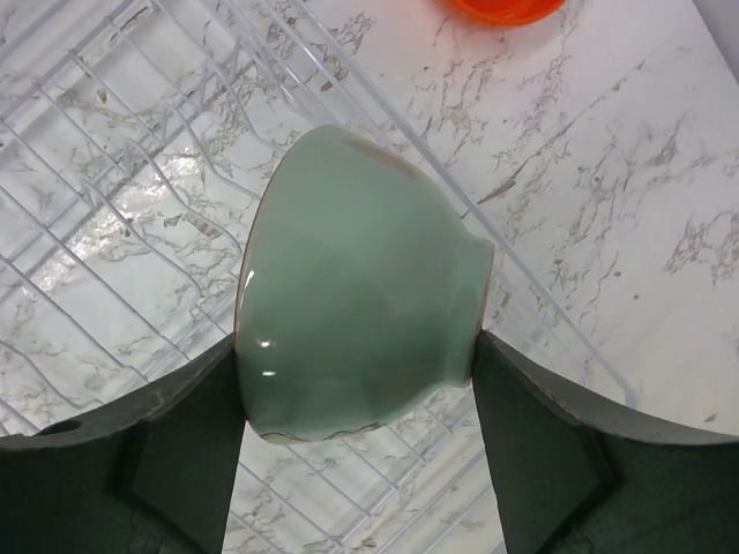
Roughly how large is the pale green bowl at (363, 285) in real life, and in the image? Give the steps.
Real span ≈ 9.3 cm
Edges: (334, 437), (388, 152)
Span in pixels = √((388 − 334)² + (437 − 152)²) = 290 px
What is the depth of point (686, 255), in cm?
37.9
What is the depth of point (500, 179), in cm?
34.5
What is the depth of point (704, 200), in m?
0.375
